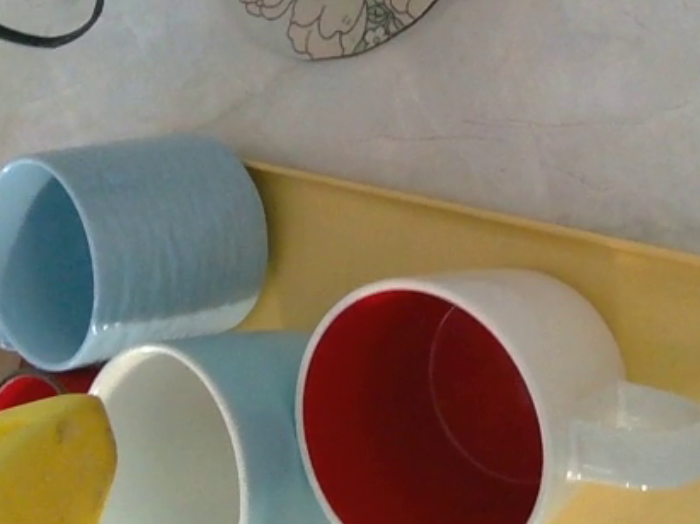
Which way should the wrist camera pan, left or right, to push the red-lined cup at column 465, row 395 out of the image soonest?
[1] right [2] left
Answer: [2]
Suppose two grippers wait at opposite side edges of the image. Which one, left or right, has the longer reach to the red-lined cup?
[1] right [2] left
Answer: [2]
